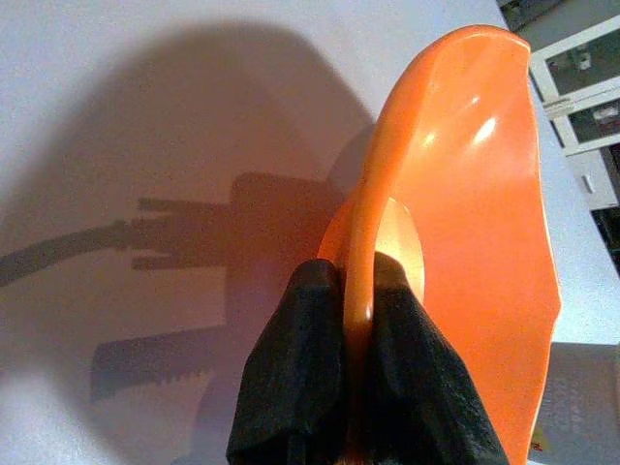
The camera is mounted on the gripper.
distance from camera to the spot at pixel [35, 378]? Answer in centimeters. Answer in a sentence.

The range from the camera to the spot at pixel [35, 378] is 8.8 cm.

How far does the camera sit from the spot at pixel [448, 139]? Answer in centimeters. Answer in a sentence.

In this image, the depth of the spot at pixel [448, 139] is roughly 17.9 cm.

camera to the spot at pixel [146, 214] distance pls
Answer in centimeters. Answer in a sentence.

The range from the camera to the spot at pixel [146, 214] is 11.1 cm.

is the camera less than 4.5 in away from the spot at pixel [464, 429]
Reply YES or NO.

YES

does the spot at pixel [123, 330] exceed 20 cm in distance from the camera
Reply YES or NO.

NO

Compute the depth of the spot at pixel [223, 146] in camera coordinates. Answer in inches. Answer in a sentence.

The camera sees the spot at pixel [223, 146] at a depth of 5.2 in.

